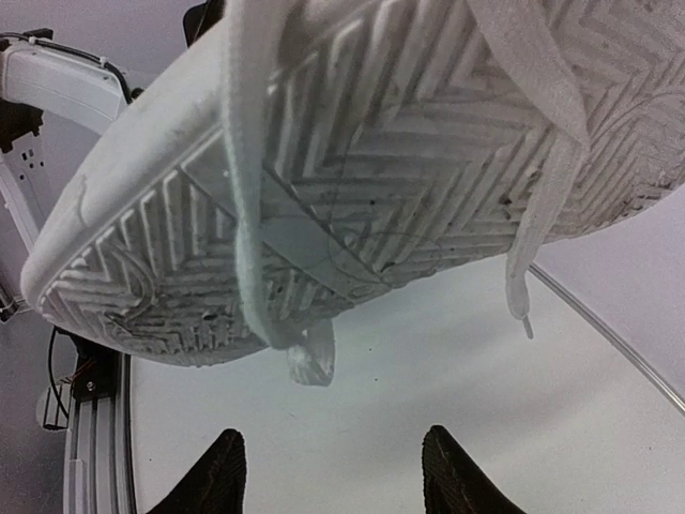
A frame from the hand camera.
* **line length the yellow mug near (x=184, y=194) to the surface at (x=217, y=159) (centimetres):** Not visible
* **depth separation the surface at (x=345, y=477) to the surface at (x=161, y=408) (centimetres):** 7.0
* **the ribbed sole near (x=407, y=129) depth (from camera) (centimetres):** 5.4
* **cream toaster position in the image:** Not in the image
